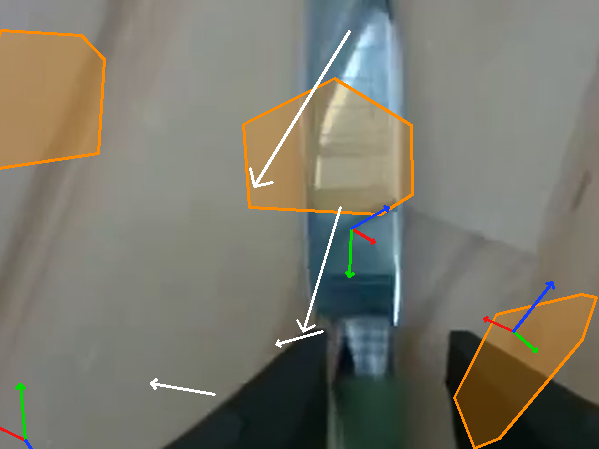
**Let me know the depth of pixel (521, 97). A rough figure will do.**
Approximately 12 cm

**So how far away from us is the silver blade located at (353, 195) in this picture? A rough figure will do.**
Approximately 11 cm

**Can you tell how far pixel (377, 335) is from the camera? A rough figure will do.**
Approximately 10 cm

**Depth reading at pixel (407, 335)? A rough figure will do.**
Approximately 11 cm

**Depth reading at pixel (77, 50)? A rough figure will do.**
Approximately 12 cm

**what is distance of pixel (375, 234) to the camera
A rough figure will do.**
Approximately 11 cm

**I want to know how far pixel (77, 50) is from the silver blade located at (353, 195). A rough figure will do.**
Approximately 7 cm

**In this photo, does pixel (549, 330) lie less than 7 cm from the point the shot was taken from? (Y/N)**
N

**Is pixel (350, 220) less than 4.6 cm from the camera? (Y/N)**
N

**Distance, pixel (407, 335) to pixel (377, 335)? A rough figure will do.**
Approximately 1 cm

